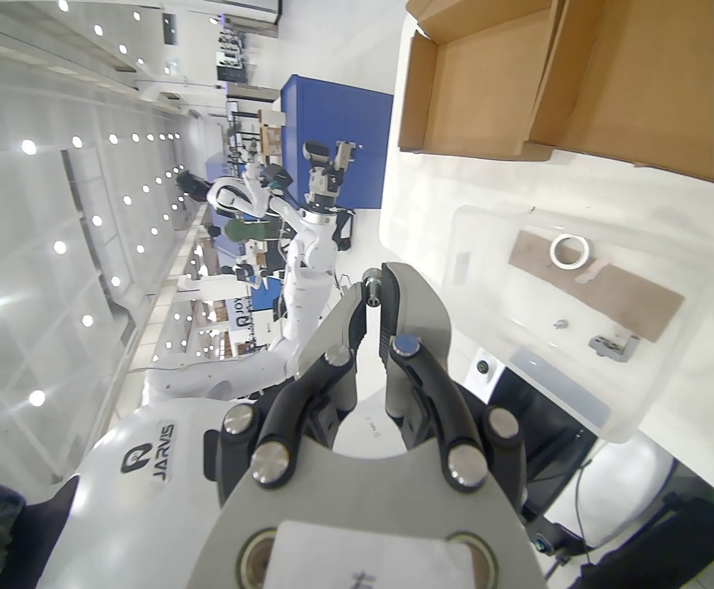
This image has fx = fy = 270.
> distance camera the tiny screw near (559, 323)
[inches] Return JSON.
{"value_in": 15.0}
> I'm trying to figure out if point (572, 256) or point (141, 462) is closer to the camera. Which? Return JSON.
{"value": "point (141, 462)"}
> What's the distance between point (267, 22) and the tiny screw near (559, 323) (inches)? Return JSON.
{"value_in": 272.8}
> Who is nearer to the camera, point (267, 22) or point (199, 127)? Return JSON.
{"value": "point (267, 22)"}
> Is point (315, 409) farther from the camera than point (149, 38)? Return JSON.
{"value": false}
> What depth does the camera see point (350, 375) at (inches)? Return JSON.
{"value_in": 3.4}
